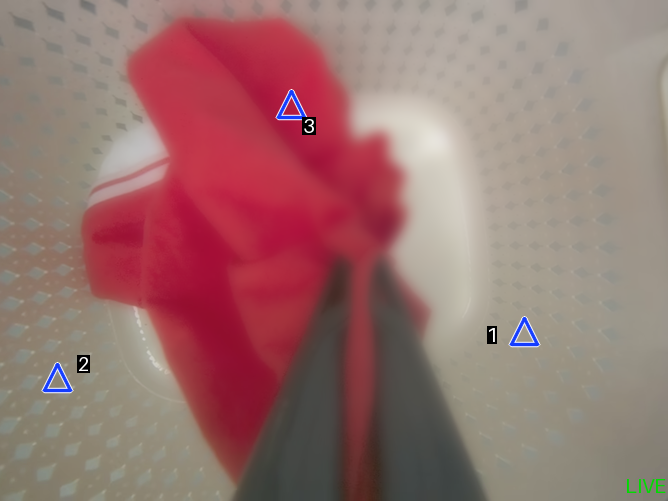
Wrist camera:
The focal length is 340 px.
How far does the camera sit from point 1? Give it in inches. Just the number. 7.5
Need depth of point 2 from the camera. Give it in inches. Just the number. 7.4
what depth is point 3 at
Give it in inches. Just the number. 6.9
